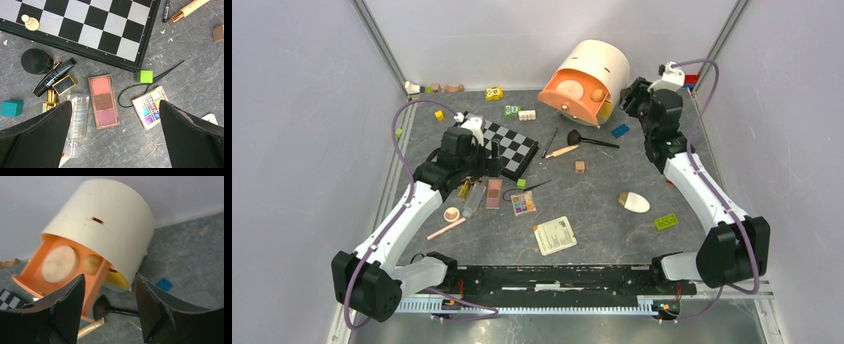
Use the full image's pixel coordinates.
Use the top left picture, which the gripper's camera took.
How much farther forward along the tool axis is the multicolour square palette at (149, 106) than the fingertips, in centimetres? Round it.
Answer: 9
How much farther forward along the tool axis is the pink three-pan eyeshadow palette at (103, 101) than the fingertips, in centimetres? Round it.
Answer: 9
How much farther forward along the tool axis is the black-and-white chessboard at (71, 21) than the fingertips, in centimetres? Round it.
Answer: 17
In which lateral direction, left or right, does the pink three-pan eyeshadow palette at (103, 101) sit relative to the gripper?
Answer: left
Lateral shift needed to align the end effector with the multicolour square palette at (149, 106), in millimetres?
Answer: right by 72
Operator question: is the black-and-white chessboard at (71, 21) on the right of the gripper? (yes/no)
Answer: no
